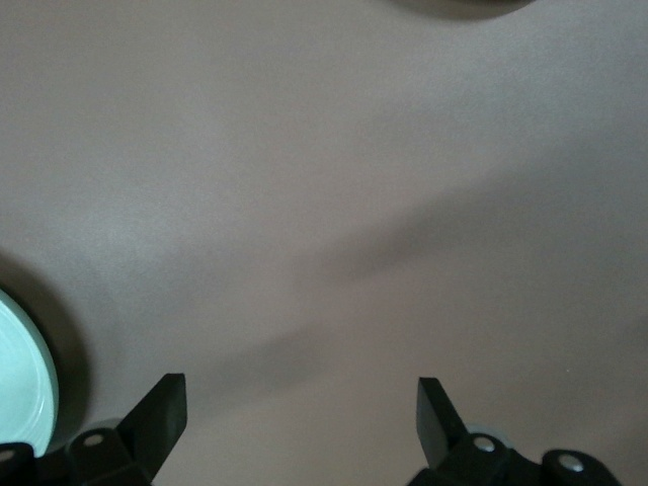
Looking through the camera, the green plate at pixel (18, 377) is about 28.4cm away.
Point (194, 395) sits 29.7cm from the camera.
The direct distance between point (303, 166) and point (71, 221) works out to 16.7cm.
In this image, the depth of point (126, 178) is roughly 26.7cm.
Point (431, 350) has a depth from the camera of 29.0cm.
